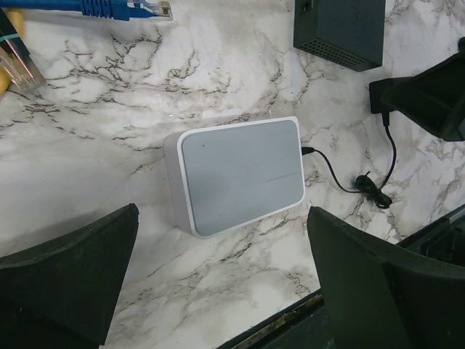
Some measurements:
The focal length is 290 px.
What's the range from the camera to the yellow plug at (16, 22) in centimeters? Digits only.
13.5
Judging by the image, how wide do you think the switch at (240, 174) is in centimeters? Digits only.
6.9
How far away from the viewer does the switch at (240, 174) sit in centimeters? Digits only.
19.2
